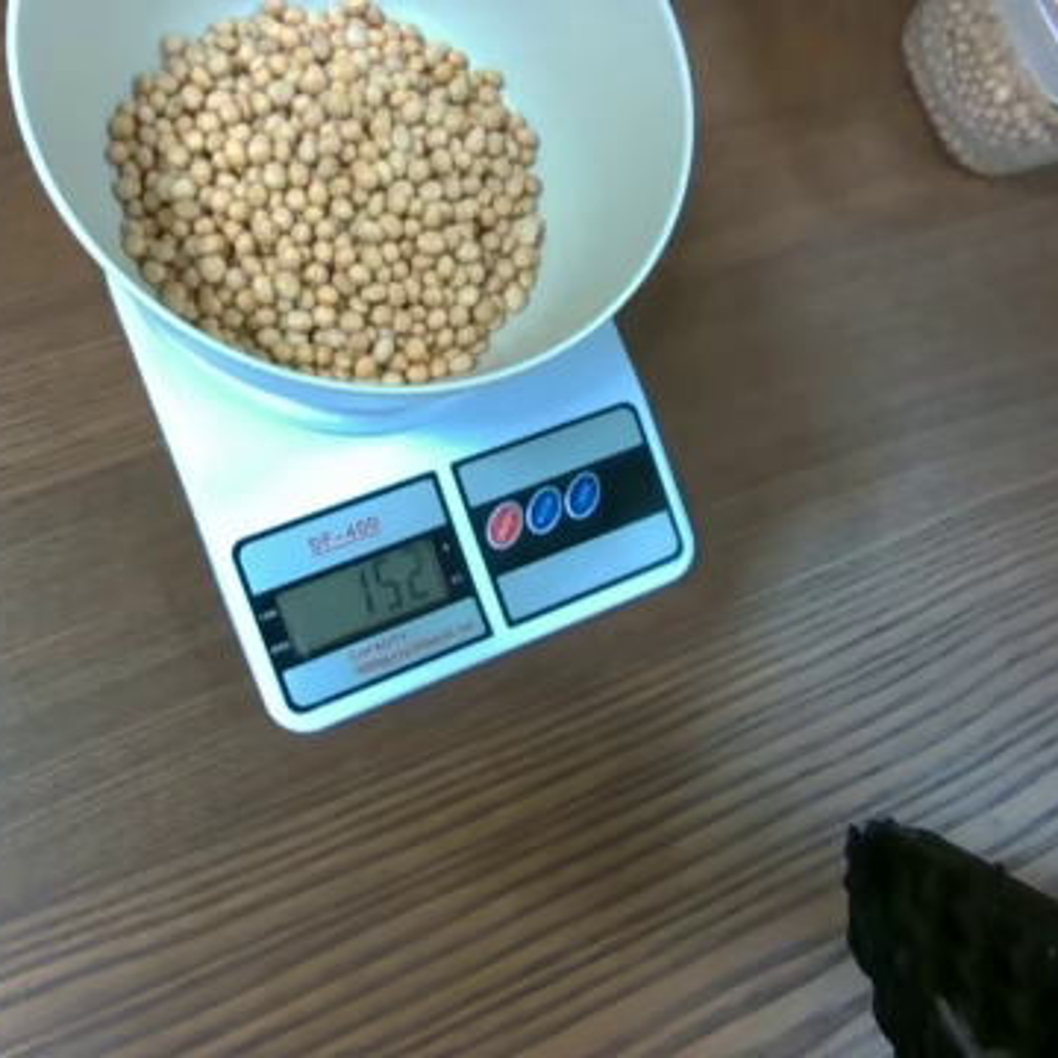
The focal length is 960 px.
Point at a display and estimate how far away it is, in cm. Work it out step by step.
Location: (386, 586)
Edges: (285, 627), (438, 566)
Span in the image = √((438 − 285)² + (627 − 566)²) = 165 px
Real span ≈ 5.1 cm
Distance = focal length × real span ÷ span in the image = 960 × 5.1 ÷ 165 = 29.7 cm
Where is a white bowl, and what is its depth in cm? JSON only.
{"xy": [589, 54], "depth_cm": 27.7}
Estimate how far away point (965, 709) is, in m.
0.351
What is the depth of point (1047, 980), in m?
0.070
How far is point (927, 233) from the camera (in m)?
0.384
